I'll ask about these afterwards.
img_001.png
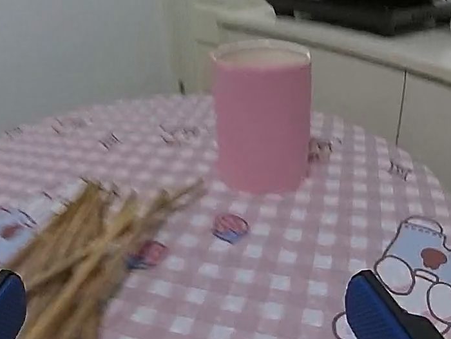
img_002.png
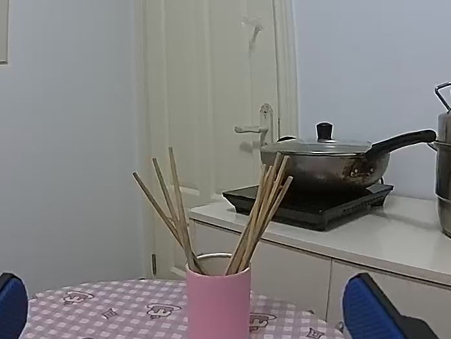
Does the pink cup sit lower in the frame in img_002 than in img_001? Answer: yes
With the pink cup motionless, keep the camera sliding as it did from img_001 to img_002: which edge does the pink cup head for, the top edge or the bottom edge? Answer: the bottom edge
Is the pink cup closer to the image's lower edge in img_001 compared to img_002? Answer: no
